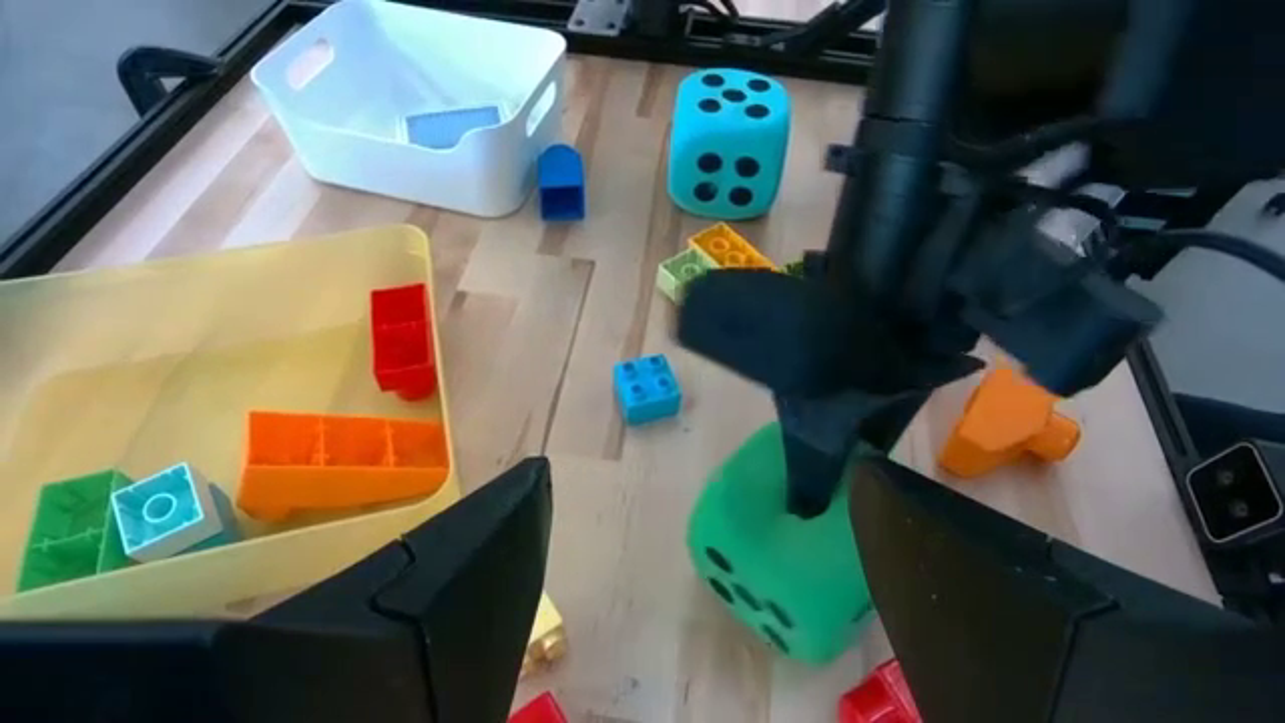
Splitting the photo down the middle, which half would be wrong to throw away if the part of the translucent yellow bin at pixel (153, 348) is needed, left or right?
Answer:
left
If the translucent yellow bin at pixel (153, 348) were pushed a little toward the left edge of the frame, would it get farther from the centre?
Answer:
yes
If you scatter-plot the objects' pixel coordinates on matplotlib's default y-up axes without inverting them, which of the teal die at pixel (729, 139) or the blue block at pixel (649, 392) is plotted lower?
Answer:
the teal die
